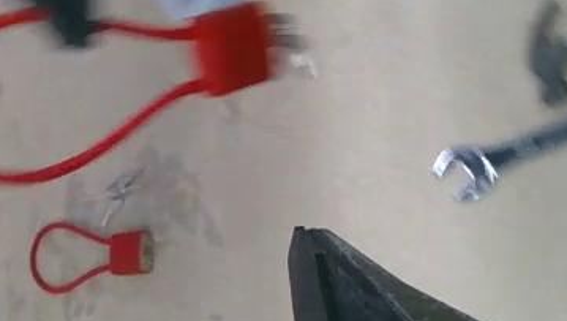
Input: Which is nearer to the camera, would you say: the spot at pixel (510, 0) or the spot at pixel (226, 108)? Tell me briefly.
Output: Closer: the spot at pixel (510, 0)
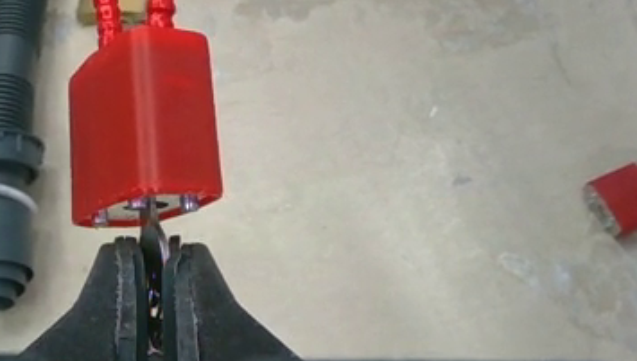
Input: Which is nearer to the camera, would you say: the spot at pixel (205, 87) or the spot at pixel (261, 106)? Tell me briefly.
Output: Closer: the spot at pixel (205, 87)
